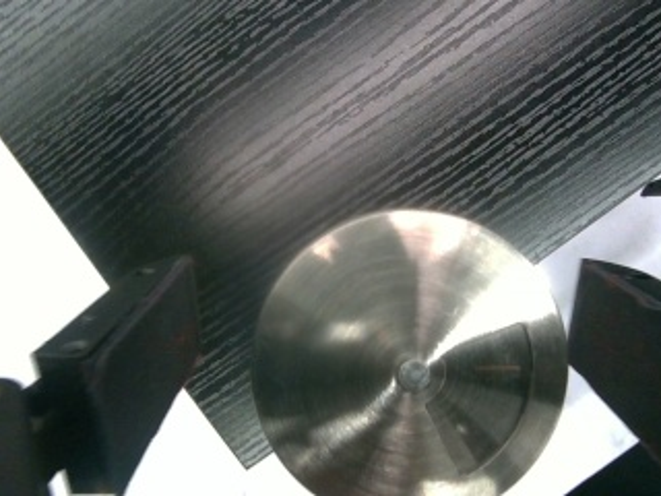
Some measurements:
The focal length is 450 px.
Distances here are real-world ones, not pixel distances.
Q: Quick check: how far is pixel (315, 191) from pixel (273, 139)?
A: 2.3 centimetres.
Q: From where this photo was taken, how far away is pixel (273, 139)?
[A] 87.9 centimetres [B] 49.6 centimetres [C] 15.8 centimetres [D] 28.0 centimetres
A: [C] 15.8 centimetres
Q: Which of these is closer to the viewer: pixel (48, 290) or pixel (315, 191)?
[A] pixel (48, 290) [B] pixel (315, 191)
A: [B] pixel (315, 191)
Q: Estimate the extra distance from the camera to pixel (228, 348) compared with pixel (162, 404).
[A] 12.4 centimetres [B] 7.3 centimetres
A: [B] 7.3 centimetres
Q: Need depth of pixel (370, 89) from the camera.
[A] 15.9 centimetres [B] 10.3 centimetres [C] 6.6 centimetres [D] 4.3 centimetres
A: [A] 15.9 centimetres
